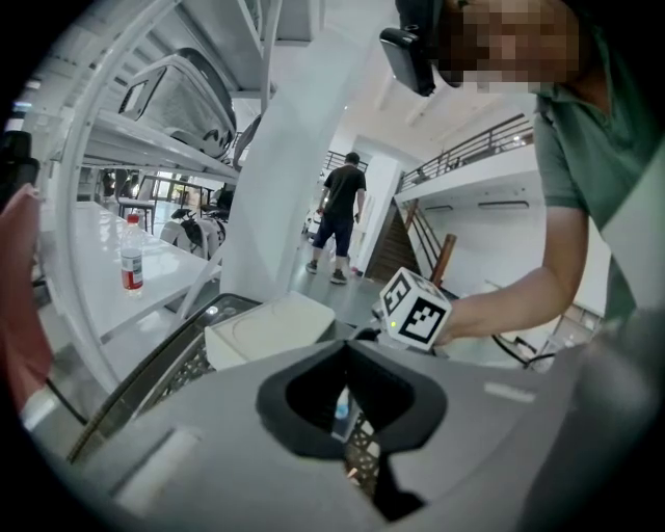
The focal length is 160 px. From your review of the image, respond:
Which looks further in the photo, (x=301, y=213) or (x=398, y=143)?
(x=398, y=143)

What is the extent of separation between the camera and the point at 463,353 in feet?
4.208

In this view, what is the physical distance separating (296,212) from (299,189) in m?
0.081

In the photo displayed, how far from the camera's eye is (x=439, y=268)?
2865 mm

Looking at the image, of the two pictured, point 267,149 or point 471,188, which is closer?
point 267,149

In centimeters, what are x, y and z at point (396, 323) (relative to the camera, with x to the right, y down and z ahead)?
(6.7, 6.7, 17.1)

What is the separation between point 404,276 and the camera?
0.201 m

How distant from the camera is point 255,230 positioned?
1.551ft

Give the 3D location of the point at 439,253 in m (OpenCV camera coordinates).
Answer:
(2.328, -0.302, 3.301)

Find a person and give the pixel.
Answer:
(338, 213)

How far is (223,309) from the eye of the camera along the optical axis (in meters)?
0.358

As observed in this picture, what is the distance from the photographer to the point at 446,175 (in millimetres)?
3116

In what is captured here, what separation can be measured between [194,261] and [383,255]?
10.355 feet

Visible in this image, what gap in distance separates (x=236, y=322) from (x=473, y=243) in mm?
4827

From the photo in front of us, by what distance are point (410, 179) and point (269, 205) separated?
22.322ft

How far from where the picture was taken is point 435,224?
192.13 inches

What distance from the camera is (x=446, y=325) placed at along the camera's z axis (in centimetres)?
19.1

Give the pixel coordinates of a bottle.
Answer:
(130, 253)
